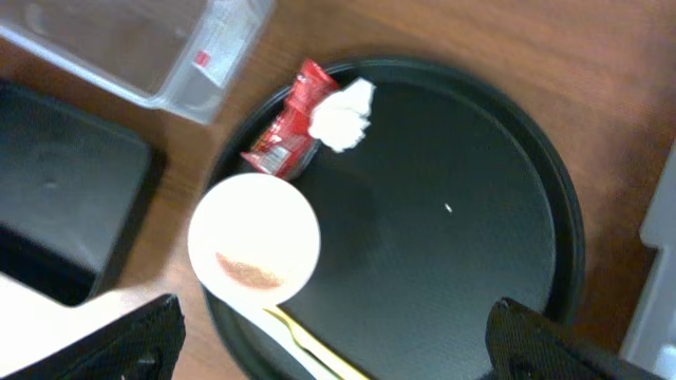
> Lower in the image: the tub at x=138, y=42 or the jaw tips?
the jaw tips
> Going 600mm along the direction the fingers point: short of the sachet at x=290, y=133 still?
no
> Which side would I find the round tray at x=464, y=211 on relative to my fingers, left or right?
right
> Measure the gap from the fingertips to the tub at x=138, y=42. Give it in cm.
about 43.5cm
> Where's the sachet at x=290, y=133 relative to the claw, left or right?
left
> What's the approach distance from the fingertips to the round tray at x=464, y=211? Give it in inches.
about 8.8in
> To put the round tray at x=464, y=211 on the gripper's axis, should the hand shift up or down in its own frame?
down
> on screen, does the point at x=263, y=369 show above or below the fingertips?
below
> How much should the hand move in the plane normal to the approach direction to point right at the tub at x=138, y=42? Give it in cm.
left by 23.4cm, then up by 6.2cm
